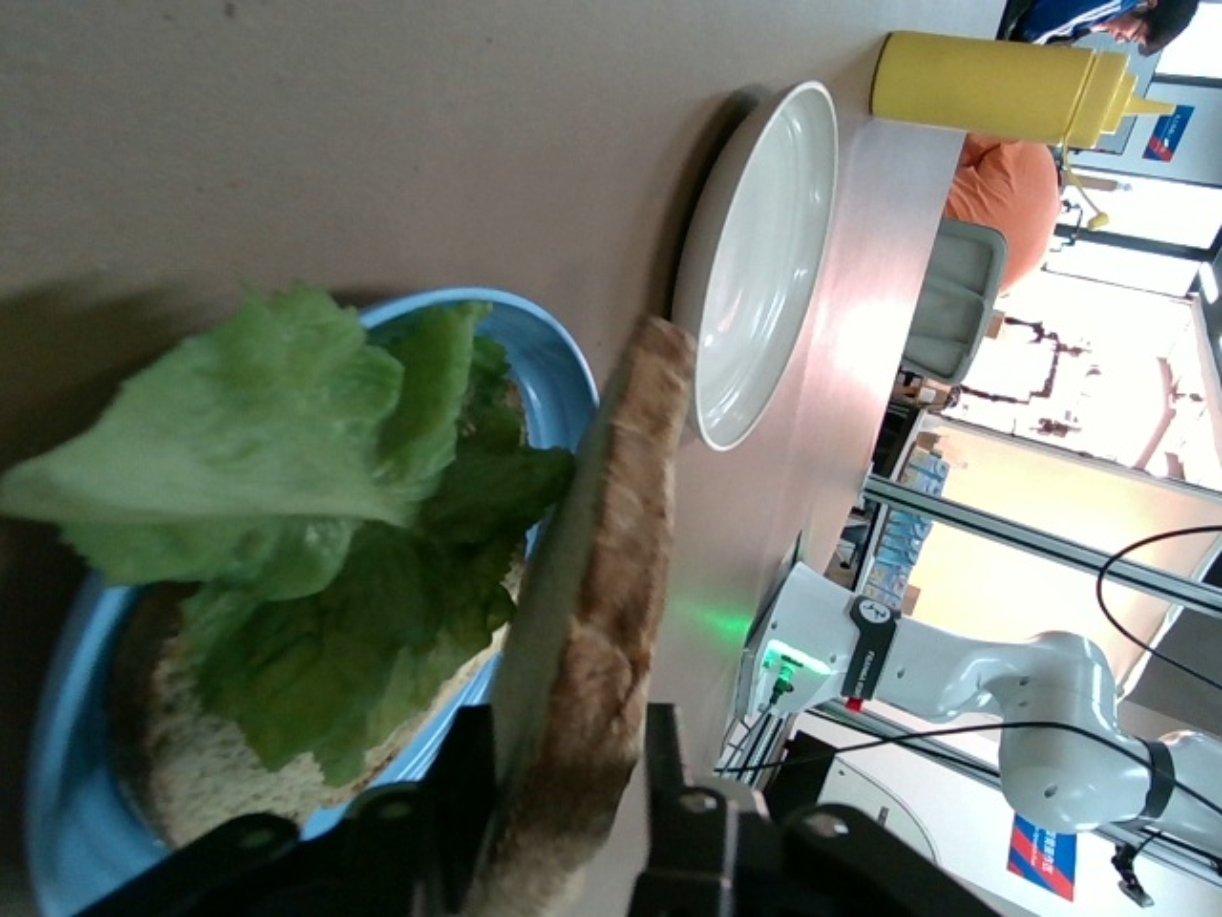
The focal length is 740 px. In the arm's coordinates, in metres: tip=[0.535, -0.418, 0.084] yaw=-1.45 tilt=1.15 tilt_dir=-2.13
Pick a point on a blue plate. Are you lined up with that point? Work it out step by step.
Blue plate: at (86, 841)
Spot straight below the gripper: (405, 657)
Error right in the image: about -0.065 m
Error up in the image: about -0.003 m
Image right, in the arm's axes = (cos(yaw), sin(yaw)) = (cos(-1.45), sin(-1.45)) = (0.121, -0.993)
Image up, in the arm's axes = (-sin(yaw), cos(yaw)) = (0.993, 0.121)
Move = error right * image right + error up * image up = -0.065 * (0.121, -0.993) + (-0.003) * (0.993, 0.121) = (-0.011, 0.064) m
Target = tip + move = (0.535, -0.418) + (-0.011, 0.064) = (0.524, -0.354) m
Distance to move = sqrt((-0.011)^2 + 0.064^2) = 0.065 m
Lined up (within 0.02 m)? 0.065 >= 0.02, so no
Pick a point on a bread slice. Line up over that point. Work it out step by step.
Bread slice: at (569, 696)
Spot straight below the gripper: (405, 657)
Error right in the image: about -0.012 m (as if seen from straight overhead; perspective puts the point's pixel right of the landing spot)
Error up in the image: about 0.044 m (as if seen from straight overhead; perspective puts the point's pixel below the landing spot)
Image right, in the arm's axes = (cos(yaw), sin(yaw)) = (cos(-1.45), sin(-1.45)) = (0.121, -0.993)
Image up, in the arm's axes = (-sin(yaw), cos(yaw)) = (0.993, 0.121)
Move = error right * image right + error up * image up = -0.012 * (0.121, -0.993) + 0.044 * (0.993, 0.121) = (0.042, 0.017) m
Target = tip + move = (0.535, -0.418) + (0.042, 0.017) = (0.577, -0.401) m
Distance to move = sqrt(0.042^2 + 0.017^2) = 0.045 m
Lined up already (within 0.02 m)? 0.045 >= 0.02, so no
